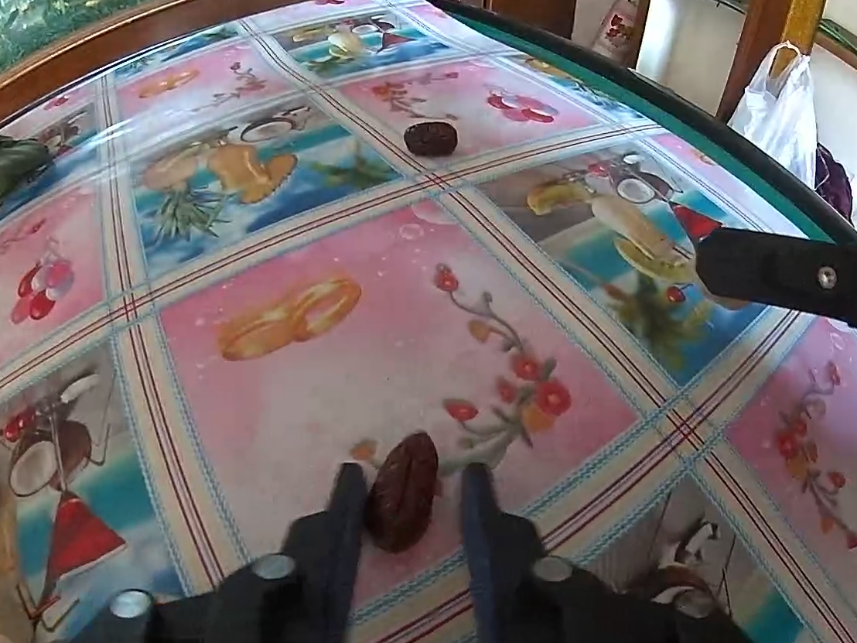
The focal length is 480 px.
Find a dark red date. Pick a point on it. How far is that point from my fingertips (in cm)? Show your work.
Where the fingertips would meet: pixel (408, 484), depth ≈ 13.1 cm
Dark red date: pixel (404, 503), depth ≈ 11.0 cm
Ahead = object depth - fingertip depth = 11.0 - 13.1 = -2.1 cm
Right of the fingertips ≈ -0.1 cm
Down from the fingertips ≈ -0.1 cm
Distance = sqrt(ahead^2 + right^2 + down^2) = sqrt((-2.1)^2 + (-0.1)^2 + (-0.1)^2) = 2.1 cm
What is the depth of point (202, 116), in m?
0.256
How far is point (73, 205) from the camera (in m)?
0.207
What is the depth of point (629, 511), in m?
0.118
